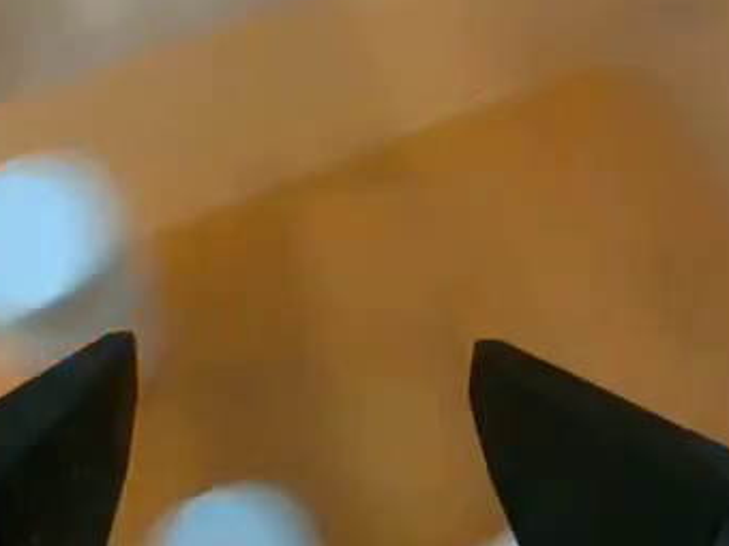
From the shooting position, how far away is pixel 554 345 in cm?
21.6

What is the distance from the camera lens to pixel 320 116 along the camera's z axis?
23.9 cm

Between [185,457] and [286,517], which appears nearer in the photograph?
[286,517]

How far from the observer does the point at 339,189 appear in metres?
0.228

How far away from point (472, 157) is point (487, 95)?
27 mm

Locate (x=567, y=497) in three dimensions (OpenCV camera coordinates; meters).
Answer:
(0.023, 0.026, 0.087)

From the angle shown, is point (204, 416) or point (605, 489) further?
point (204, 416)

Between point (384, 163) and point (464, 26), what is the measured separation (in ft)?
0.227

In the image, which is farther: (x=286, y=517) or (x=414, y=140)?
(x=414, y=140)

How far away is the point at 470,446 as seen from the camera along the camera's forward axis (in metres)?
0.200

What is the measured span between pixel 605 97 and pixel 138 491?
0.203m

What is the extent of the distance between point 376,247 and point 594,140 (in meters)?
0.088

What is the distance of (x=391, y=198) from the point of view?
0.752 ft

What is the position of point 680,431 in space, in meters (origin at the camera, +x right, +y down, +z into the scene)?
(0.035, 0.018, 0.085)

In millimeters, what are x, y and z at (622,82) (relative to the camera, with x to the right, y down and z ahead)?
(90, -68, 262)

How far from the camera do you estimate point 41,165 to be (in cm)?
13.7

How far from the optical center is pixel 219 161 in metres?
0.226

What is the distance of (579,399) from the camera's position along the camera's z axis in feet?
0.296

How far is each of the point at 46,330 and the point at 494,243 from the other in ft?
0.466

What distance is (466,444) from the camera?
20.0 cm

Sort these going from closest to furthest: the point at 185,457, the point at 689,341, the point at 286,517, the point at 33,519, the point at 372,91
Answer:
the point at 33,519 < the point at 286,517 < the point at 185,457 < the point at 689,341 < the point at 372,91

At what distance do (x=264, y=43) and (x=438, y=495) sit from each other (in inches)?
6.47

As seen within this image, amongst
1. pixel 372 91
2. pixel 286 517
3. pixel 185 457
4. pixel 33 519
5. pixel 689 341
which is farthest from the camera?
pixel 372 91
